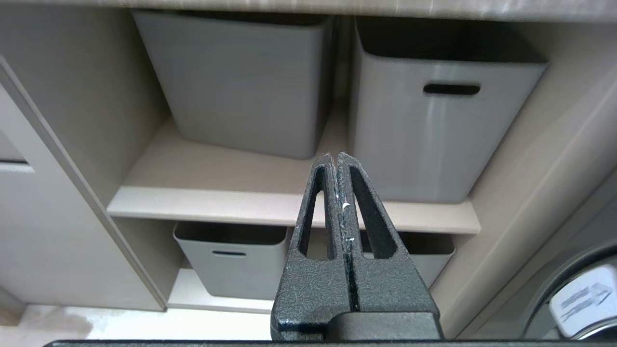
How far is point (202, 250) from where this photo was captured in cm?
69.7

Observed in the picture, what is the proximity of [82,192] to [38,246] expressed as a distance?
0.834ft

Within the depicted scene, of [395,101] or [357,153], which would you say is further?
[357,153]

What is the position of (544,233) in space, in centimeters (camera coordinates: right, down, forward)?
(37.4, 9.4, 48.6)

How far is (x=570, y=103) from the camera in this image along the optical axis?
38.2 centimetres

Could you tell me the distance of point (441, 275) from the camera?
0.760 m

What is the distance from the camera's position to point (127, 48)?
0.641 m

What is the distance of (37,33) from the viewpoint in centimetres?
43.4

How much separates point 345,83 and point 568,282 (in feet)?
2.164

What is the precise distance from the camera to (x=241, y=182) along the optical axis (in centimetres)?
65.4

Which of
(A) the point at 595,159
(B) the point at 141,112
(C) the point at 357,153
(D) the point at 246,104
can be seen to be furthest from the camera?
(B) the point at 141,112

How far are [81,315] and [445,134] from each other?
1.050 metres

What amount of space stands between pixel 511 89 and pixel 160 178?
65.3 centimetres

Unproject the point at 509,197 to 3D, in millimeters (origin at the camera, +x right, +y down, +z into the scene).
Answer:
(330, 39, 505)

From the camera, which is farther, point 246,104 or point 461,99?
point 246,104

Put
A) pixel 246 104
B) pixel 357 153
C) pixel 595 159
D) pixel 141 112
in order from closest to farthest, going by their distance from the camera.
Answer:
pixel 595 159 < pixel 357 153 < pixel 246 104 < pixel 141 112

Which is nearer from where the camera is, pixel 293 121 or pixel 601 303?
pixel 601 303

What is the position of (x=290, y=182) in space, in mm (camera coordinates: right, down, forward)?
(-39, 18, 656)

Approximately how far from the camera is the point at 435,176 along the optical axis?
1.821 feet

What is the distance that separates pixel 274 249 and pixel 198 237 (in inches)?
8.30

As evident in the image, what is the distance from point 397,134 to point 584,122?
22.8 cm

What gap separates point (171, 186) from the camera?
642 millimetres

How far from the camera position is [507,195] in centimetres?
51.0
